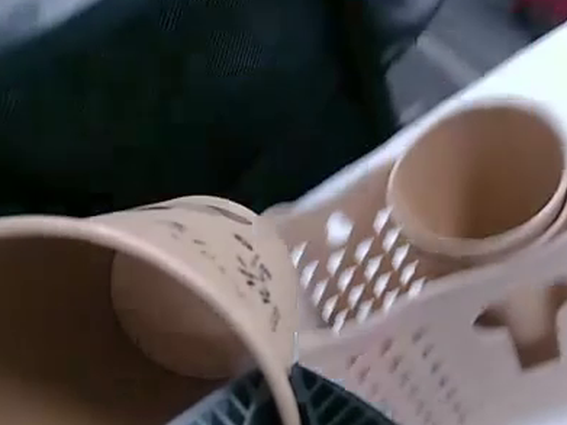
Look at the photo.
Input: So how far away from us is the point at x=357, y=44 in this picture? Answer in a sentence.
Output: Relative to the camera, the point at x=357, y=44 sits at a depth of 75.8 centimeters.
Input: If I drew a straight line from the point at x=26, y=141 to the point at x=279, y=388, how long would it be? Answer in a sentence.
Output: The direct distance between the point at x=26, y=141 and the point at x=279, y=388 works out to 56.7 centimeters.
Input: The point at x=279, y=388 nearer to the lens than the point at x=47, y=129?
Output: Yes
Input: Could you work out the distance between the point at x=547, y=348 and the point at x=357, y=44? Reply in plain English.
Output: Straight-line distance, the point at x=547, y=348 to the point at x=357, y=44: 52.3 centimeters.
Input: depth of the point at x=480, y=319
Answer in a sentence.
Output: Relative to the camera, the point at x=480, y=319 sits at a depth of 28.6 centimeters.
Input: Estimate the distance that separates the point at x=290, y=248 and the point at x=47, y=129. Answer in a sentence.
Output: From the point at x=290, y=248 to the point at x=47, y=129 it is 37.1 centimeters.
